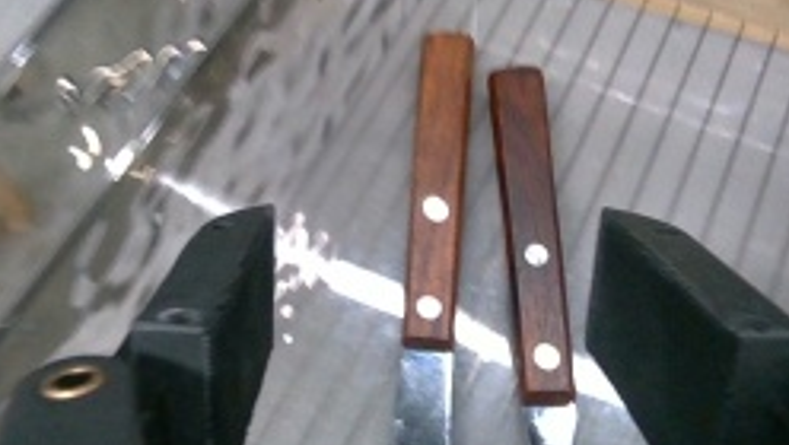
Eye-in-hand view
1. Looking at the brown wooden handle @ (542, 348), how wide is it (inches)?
Maybe 0.5 inches.
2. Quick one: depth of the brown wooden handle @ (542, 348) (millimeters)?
170 millimeters.
